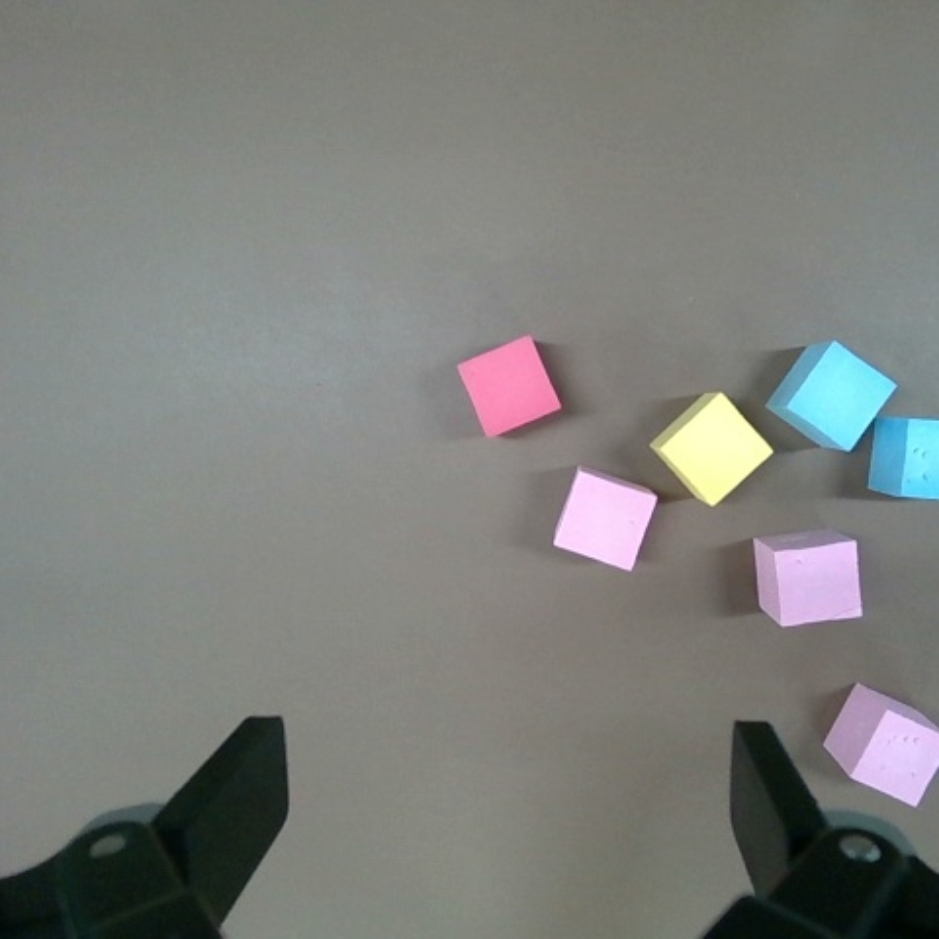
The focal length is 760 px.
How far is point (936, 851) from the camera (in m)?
0.663
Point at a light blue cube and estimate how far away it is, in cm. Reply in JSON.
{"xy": [926, 458], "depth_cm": 57.1}
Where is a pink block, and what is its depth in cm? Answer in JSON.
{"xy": [603, 519], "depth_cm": 57.3}
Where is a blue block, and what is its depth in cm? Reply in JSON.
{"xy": [834, 392], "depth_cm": 56.6}
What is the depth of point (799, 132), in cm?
60.5
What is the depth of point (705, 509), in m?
0.634
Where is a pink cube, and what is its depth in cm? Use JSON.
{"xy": [883, 742], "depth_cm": 59.0}
